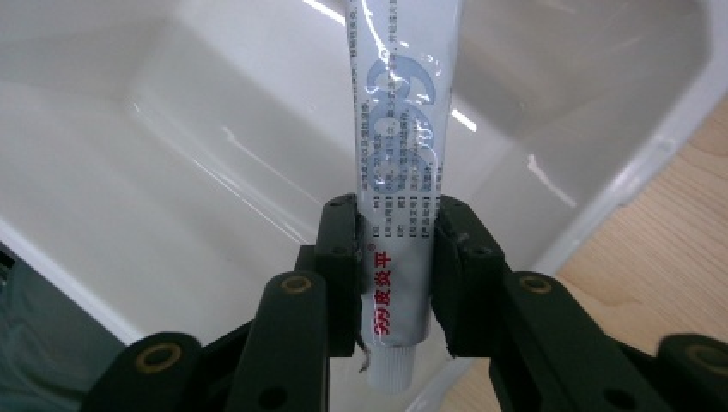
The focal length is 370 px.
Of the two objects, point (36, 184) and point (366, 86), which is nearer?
point (366, 86)

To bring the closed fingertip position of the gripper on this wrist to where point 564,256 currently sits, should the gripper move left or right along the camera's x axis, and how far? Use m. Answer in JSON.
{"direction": "right", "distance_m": 0.044}

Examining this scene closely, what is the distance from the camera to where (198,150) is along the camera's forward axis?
239mm

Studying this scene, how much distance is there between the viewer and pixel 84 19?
18.9 centimetres

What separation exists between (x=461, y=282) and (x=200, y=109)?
21.5cm

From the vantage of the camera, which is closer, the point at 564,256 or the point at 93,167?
the point at 564,256

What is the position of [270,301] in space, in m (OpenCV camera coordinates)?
(-0.017, 0.017, 0.066)

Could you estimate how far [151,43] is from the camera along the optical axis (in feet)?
0.757

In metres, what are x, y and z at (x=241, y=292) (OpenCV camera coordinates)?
(-0.063, 0.045, 0.193)

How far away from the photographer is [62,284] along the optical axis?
0.132m

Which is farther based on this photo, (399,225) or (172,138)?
(172,138)

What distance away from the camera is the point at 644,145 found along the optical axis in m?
0.094

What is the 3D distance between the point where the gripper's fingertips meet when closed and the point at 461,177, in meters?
0.116

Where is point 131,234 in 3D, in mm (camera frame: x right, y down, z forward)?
(-105, 13, 168)

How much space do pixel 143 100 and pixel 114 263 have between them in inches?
5.38

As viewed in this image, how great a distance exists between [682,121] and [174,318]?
17.9 cm

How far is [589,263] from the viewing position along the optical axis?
0.701 ft

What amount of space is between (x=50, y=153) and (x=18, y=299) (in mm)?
174

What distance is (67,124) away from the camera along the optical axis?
194 millimetres

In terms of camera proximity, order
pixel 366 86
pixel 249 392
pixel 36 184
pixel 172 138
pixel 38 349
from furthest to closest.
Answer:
pixel 38 349, pixel 172 138, pixel 36 184, pixel 366 86, pixel 249 392

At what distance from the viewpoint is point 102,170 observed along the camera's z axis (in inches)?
7.37

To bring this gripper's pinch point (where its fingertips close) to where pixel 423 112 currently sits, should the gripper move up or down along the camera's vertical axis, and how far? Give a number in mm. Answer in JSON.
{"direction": "up", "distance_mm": 27}

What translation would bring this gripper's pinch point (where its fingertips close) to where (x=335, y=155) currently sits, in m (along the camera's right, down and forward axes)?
(-0.026, -0.037, 0.114)

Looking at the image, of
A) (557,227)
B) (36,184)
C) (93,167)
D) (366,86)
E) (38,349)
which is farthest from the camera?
(38,349)

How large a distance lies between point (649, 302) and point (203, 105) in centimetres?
29.1

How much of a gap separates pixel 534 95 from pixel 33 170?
243 millimetres

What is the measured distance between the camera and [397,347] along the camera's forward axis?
0.104 m
